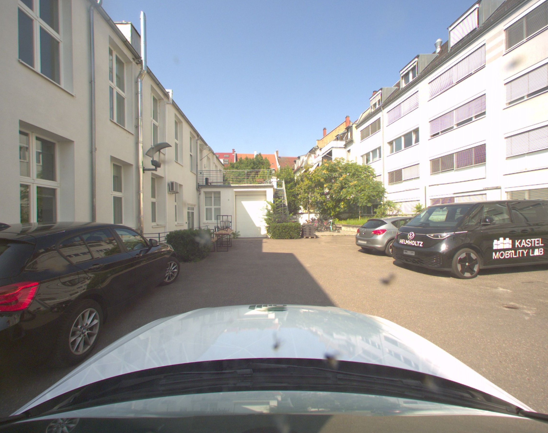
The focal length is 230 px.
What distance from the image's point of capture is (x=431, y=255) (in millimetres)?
5907

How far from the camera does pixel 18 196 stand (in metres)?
4.51

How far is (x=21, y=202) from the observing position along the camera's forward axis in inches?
181

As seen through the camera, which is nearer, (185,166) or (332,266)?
(332,266)

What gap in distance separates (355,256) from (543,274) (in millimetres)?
4584

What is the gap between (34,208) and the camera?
205 inches

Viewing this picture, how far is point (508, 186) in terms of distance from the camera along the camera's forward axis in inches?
543

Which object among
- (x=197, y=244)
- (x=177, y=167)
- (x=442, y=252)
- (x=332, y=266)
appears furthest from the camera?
(x=177, y=167)

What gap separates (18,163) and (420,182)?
2354cm

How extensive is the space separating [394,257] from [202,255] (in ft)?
20.2

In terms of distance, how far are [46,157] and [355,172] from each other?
75.8 ft

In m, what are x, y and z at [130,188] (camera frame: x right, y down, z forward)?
(-5.55, -1.08, 8.77)

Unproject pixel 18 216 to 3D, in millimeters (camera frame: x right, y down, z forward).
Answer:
(-5202, 12, 4544)

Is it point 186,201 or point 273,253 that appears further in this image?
point 186,201

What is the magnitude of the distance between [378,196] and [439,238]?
1669 centimetres

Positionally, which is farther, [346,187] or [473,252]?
[346,187]

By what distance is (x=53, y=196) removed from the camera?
5.91m

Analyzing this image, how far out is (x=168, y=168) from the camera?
12119 millimetres

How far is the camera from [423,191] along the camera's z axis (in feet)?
65.2

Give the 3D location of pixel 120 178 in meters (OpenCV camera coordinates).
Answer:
(-5.92, -1.46, 8.76)

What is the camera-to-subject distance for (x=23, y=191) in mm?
4716

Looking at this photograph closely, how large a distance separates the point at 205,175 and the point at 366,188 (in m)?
14.9

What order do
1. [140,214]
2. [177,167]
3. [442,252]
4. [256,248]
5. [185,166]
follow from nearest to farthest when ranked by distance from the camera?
[442,252], [140,214], [256,248], [177,167], [185,166]
